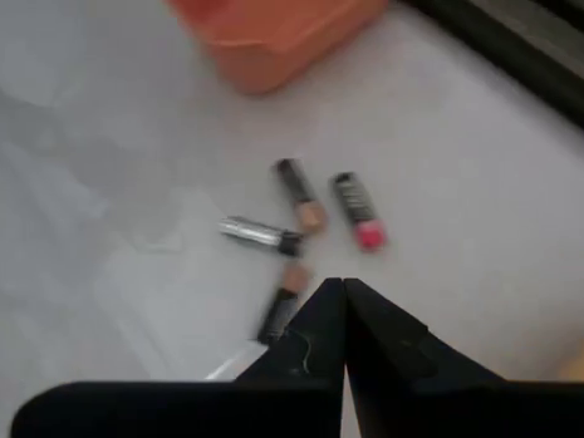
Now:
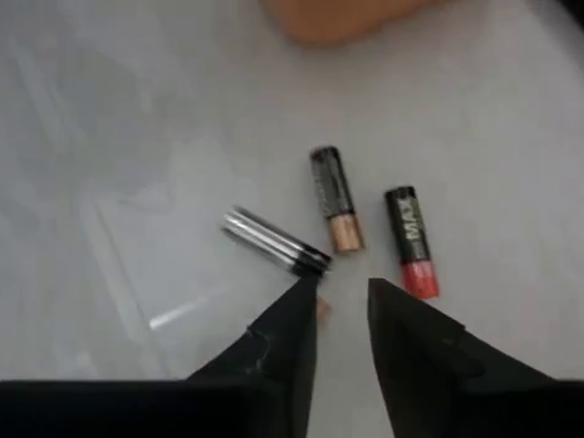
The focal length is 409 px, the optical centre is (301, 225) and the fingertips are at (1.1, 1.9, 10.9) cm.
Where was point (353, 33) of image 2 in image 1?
[288, 78]
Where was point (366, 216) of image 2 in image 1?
[323, 200]
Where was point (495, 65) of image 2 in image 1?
[399, 80]
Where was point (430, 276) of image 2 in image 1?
[377, 230]
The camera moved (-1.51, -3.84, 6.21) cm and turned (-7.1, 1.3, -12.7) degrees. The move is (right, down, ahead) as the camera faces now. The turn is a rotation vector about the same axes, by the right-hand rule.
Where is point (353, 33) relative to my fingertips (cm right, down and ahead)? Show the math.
In image 1: (288, 78)
Lens distortion: small
Corrected for the turn = (288, 78) rotated by (7.1, -1.3, 12.7) degrees = (318, 18)
Parallax in x = 318 − 353 = -35 px
Pixels from centre = 318 − 301 = 17 px
Depth = (focal length × move right − pixels from centre × move ahead) / parallax = (409 × (-1.51) − 17 × 6.21) / (-35) = (-617.59 − 105.57) / (-35) = -723.16 / (-35) = 20.7 cm
Right of the camera = (x − centre x) × depth / focal length = (353 − 301) × 20.7 / 409 = 2.6 cm
Down from the camera = (y − centre y) × depth / focal length = (33 − 225) × 20.7 / 409 = -9.7 cm
Offset = (right, down, depth) − fingertips = (2.6, -9.7, 20.7) − (1.1, 1.9, 10.9) = (1.5, -11.6, 9.8) cm
Between the fingers? no
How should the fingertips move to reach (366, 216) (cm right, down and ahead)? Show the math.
In image 1: (323, 200)
Lens distortion: small
Corrected for the turn = (323, 200) rotated by (7.1, -1.3, 12.7) degrees = (325, 153)
Parallax in y = 153 − 216 = -63 px
Pixels from centre = 153 − 225 = -72 px
Depth = (focal length × move down − pixels from centre × move ahead) / parallax = (409 × (-3.84) − (-72) × 6.21) / (-63) = (-1570.56 − (-447.12)) / (-63) = -1123.44 / (-63) = 17.8 cm
Right of the camera = (x − centre x) × depth / focal length = (366 − 301) × 17.8 / 409 = 2.8 cm
Down from the camera = (y − centre y) × depth / focal length = (216 − 225) × 17.8 / 409 = -0.4 cm
Offset = (right, down, depth) − fingertips = (2.8, -0.4, 17.8) − (1.1, 1.9, 10.9) = (1.7, -2.3, 6.9) cm
Between the fingers? no
